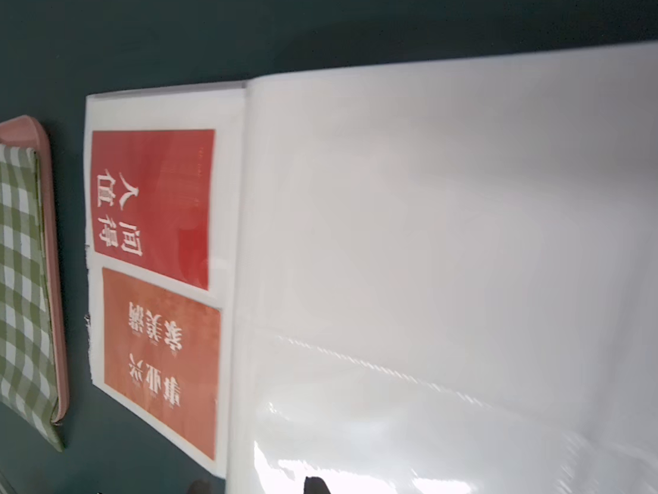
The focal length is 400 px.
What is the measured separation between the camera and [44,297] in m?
0.358

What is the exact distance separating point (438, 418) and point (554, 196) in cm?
8.9

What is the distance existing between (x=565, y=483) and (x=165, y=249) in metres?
0.236

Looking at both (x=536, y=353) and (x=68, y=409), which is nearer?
(x=536, y=353)

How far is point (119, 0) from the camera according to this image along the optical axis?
28.7 centimetres

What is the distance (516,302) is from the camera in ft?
0.540

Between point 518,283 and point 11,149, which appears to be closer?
point 518,283

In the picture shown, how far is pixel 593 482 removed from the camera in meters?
0.157

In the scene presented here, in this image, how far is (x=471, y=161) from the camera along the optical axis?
17.1 cm

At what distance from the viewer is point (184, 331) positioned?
0.263 m

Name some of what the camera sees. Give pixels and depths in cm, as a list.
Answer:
- orange card (159, 358): 28.0 cm

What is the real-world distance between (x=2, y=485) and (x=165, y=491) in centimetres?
47.1

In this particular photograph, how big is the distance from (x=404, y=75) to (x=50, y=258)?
0.358m

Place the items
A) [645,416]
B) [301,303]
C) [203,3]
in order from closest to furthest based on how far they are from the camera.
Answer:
[645,416]
[301,303]
[203,3]

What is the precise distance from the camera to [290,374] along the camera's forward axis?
0.677 ft

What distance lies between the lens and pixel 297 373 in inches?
8.06

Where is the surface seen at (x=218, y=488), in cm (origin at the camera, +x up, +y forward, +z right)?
(-16.2, 26.8, -8.0)

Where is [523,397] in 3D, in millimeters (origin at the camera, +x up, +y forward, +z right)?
(-52, 162, 68)
